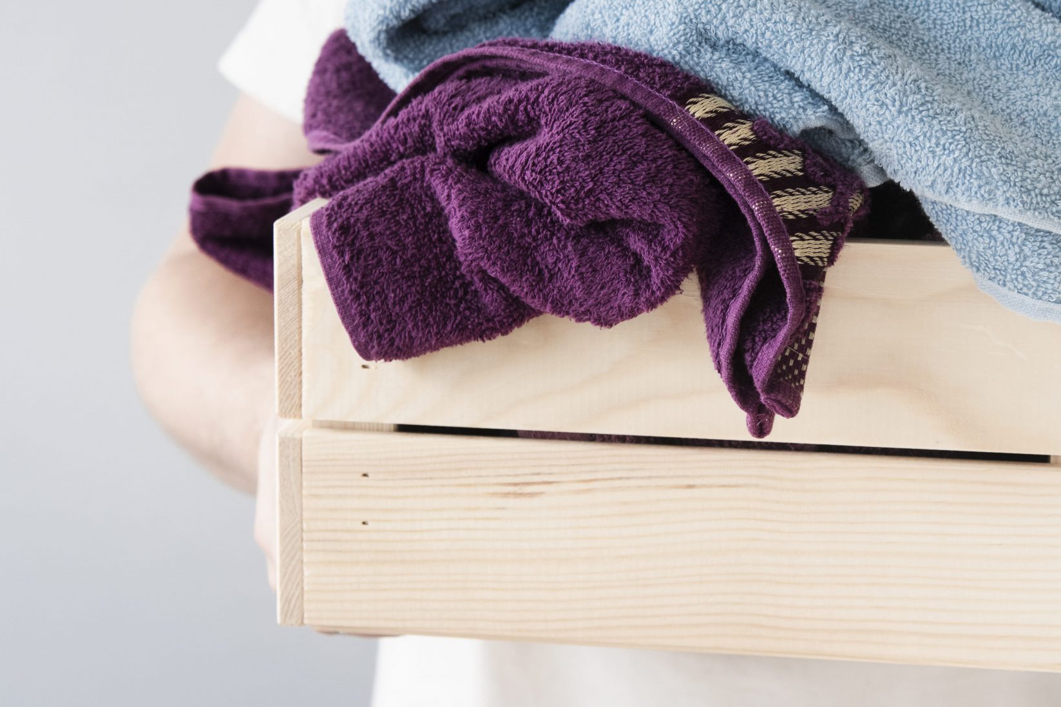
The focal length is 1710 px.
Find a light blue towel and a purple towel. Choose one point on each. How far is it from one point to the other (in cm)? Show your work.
Light blue towel: pixel (950, 38), depth ~ 68.8 cm
Purple towel: pixel (547, 207), depth ~ 64.7 cm
Difference across the image ~ 17.0 cm
Depth difference = 68.8 - 64.7 = 4.1 cm
Distance = sqrt(difference across the image**2 + depth difference**2) = sqrt(17.0**2 + 4.1**2) = 17.5 cm
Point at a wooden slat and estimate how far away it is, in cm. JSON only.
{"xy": [855, 378], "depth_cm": 70.2}
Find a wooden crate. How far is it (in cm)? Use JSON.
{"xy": [737, 516], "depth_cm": 71.8}
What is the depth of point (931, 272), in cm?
68.2
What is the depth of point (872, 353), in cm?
69.8
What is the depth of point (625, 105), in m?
0.638
